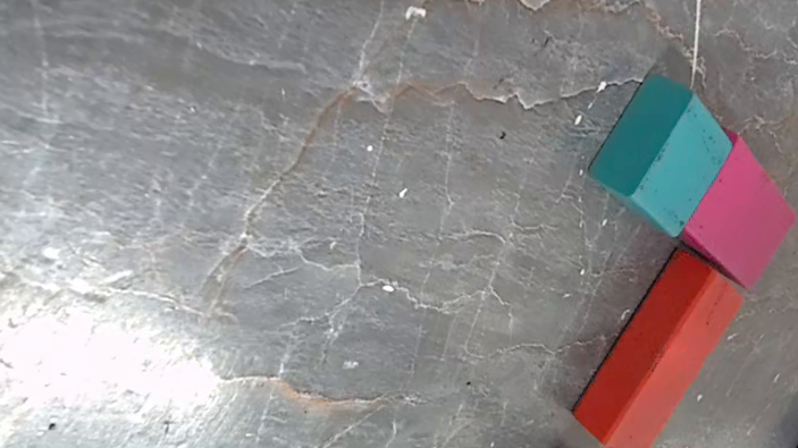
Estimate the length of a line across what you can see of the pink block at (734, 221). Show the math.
True size ≈ 2.9 cm
Endpoints: (711, 262), (764, 171)
Size in the image = sqrt((764 - 711)^2 + (262 - 171)^2) = 105 px
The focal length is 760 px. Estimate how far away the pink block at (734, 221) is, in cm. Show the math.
Distance = focal length * true size / size in the image = 760 * 2.9 / 105 = 21.0 cm
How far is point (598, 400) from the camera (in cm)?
23.3
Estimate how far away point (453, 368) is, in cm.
19.4
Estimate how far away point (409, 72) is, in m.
0.149
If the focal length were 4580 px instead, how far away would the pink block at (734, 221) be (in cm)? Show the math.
Distance = focal length * true size / size in the image = 4580 * 2.9 / 105 = 126.5 cm
